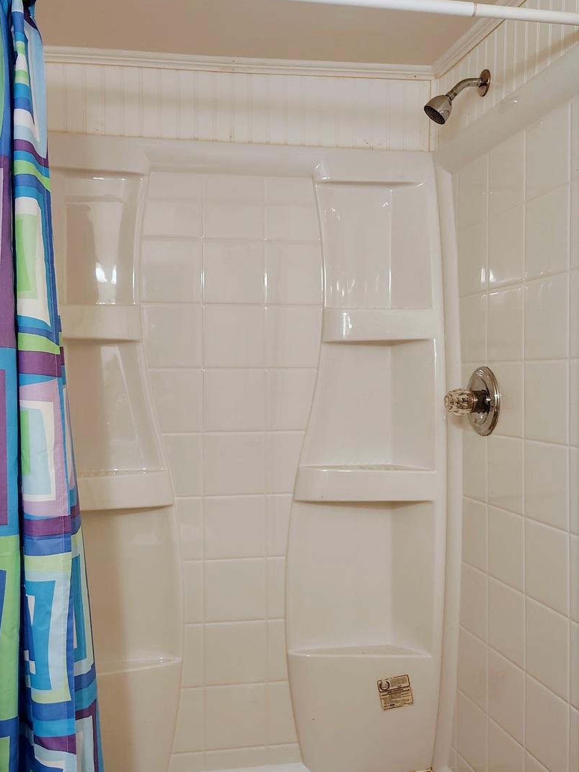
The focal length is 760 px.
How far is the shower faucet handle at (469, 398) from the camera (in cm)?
187.3
